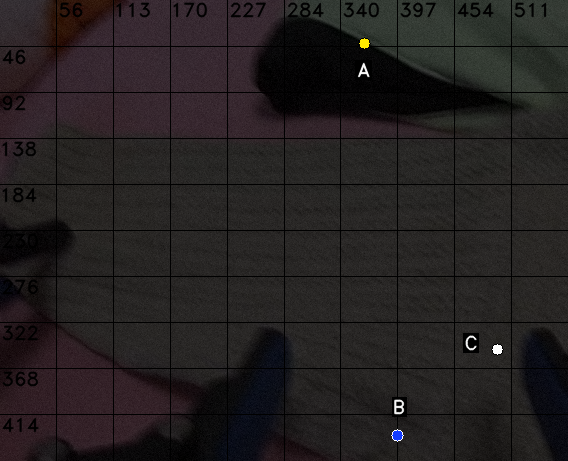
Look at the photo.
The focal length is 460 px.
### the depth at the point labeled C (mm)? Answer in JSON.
{"answer_mm": 157}

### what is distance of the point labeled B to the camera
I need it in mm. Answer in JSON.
{"answer_mm": 154}

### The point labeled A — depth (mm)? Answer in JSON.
{"answer_mm": 259}

